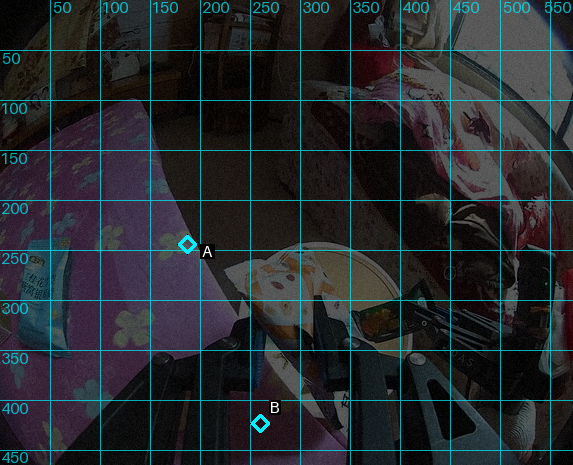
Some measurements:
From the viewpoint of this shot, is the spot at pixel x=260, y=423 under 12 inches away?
Yes
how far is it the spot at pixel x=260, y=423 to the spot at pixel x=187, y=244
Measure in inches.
About 7.0 inches
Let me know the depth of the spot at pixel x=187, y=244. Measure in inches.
About 8.1 inches
